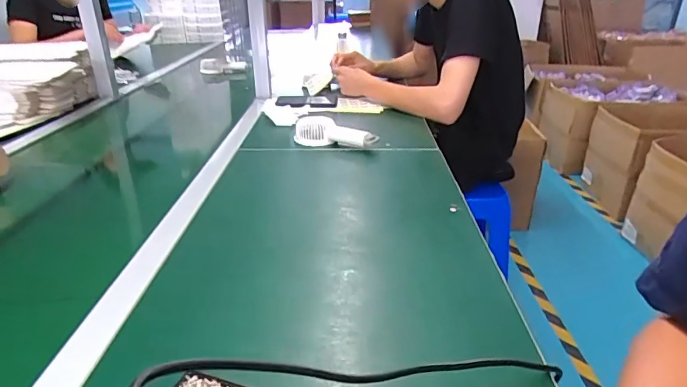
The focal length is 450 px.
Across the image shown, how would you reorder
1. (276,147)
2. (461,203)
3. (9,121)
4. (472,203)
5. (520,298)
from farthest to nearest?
(520,298) > (472,203) > (9,121) > (276,147) > (461,203)

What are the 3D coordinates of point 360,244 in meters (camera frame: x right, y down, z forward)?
(0.022, 0.064, 0.573)

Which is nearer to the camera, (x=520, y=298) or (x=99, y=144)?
(x=99, y=144)

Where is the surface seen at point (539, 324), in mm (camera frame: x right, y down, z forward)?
(630, 420, 1444)

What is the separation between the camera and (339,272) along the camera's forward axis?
0.516 meters

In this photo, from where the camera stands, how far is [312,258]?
0.540 meters

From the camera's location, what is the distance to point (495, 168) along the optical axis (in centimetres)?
130.7

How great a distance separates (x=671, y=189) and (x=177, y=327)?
192.5 cm

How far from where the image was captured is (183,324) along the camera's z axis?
1.437 ft

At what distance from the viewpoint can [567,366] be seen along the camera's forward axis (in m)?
1.334

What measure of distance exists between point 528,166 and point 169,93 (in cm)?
140.1

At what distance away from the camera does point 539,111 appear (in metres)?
2.520

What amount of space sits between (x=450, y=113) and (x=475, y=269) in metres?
0.556

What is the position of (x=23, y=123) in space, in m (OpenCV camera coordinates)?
(-0.705, -0.155, 0.988)

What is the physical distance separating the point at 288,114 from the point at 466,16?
1.504 feet

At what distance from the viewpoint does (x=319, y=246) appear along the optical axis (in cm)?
56.1

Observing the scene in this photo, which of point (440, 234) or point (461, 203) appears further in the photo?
point (461, 203)

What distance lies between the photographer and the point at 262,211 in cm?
64.2

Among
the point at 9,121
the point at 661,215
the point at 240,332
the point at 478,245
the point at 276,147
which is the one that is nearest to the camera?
the point at 240,332

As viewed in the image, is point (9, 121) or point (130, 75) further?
point (130, 75)

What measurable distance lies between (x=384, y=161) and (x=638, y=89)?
7.067ft

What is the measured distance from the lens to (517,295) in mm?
1535

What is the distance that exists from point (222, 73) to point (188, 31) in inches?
24.26
